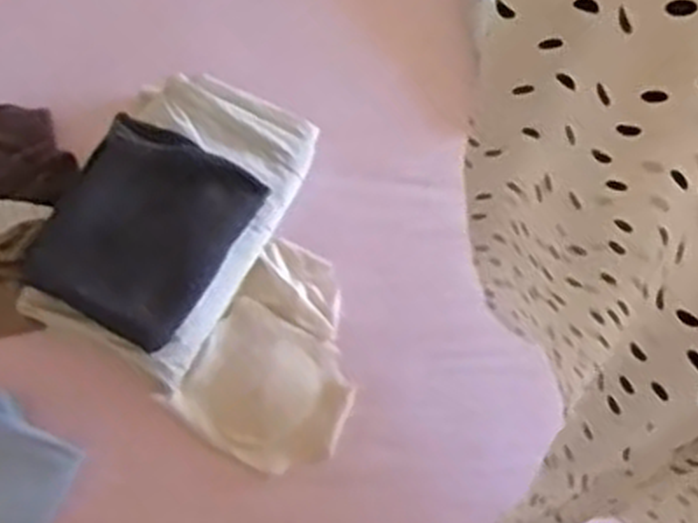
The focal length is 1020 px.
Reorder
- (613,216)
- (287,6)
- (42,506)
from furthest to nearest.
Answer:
(287,6), (42,506), (613,216)

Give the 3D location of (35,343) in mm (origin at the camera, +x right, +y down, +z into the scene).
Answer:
(-322, 85, 1041)

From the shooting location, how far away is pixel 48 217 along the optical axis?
1.072 meters

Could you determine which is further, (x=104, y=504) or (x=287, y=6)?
(x=287, y=6)

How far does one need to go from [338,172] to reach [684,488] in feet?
1.789

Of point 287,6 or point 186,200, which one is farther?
point 287,6

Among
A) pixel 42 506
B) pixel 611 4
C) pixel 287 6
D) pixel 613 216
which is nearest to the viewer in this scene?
pixel 611 4

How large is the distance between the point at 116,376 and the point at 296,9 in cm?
51.4

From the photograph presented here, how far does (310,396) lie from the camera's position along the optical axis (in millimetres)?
1037

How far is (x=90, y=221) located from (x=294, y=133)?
0.817ft

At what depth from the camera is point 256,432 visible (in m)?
1.023

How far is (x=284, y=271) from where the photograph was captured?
110.0 centimetres

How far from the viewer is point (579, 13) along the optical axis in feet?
1.493

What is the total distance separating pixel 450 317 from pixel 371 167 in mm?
204

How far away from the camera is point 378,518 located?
3.294ft

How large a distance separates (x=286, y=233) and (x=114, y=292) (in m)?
0.207

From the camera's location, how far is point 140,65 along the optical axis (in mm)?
1248

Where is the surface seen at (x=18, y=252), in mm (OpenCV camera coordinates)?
(-354, -9, 1082)

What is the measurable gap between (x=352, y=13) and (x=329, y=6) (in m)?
0.030

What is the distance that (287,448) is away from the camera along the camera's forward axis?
3.359ft

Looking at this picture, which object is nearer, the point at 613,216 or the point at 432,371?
the point at 613,216

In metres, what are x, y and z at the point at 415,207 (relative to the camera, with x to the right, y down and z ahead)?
(0.074, -0.061, 1.139)

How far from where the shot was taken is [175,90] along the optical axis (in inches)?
43.86
